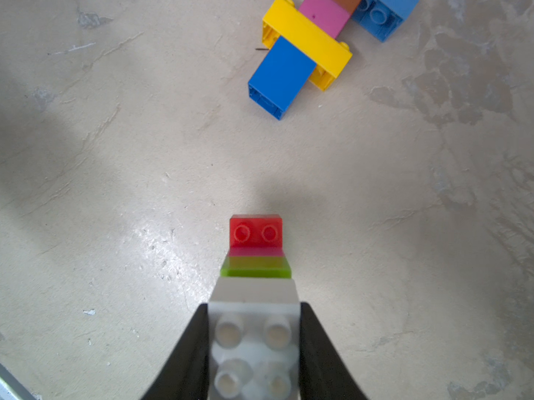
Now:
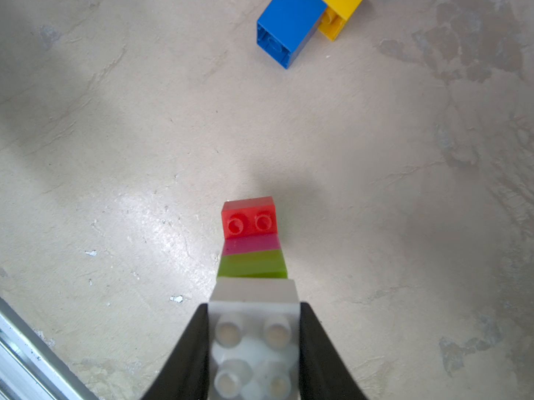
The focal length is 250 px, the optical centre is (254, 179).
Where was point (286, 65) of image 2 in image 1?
[279, 116]
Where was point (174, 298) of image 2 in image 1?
hidden
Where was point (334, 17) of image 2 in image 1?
[324, 72]
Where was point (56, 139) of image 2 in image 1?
[52, 199]
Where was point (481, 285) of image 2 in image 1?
[486, 326]
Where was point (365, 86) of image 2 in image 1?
[358, 133]
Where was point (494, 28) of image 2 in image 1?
[483, 71]
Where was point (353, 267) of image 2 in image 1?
[355, 314]
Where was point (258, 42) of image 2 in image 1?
[250, 96]
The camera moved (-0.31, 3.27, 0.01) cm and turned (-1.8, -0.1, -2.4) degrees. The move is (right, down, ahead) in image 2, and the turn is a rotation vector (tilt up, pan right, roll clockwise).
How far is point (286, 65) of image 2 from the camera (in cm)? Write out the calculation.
In image 1: (279, 116)
Lens distortion: small, but non-square pixels can throw off triangulation
Estimated depth ≈ 20.0 cm
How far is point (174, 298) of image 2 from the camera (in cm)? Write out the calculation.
In image 1: hidden, so can't triangulate
Estimated depth ≈ 21.2 cm
